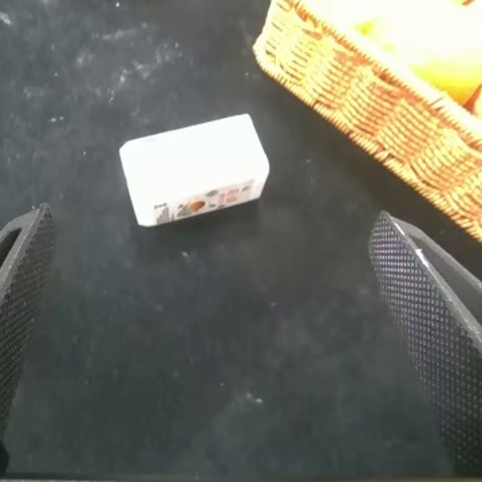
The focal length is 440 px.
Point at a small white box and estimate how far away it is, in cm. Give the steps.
Location: (196, 168)
Edges: (129, 186), (264, 152)
Size in pixels = sqrt((264 - 129)**2 + (186 - 152)**2) = 139 px
Actual size ~ 8.2 cm
Distance = focal length * actual size / size in pixels = 440 * 8.2 / 139 = 26.0 cm
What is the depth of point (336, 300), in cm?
26.7
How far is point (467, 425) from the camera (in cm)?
8.4
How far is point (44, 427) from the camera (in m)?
0.235
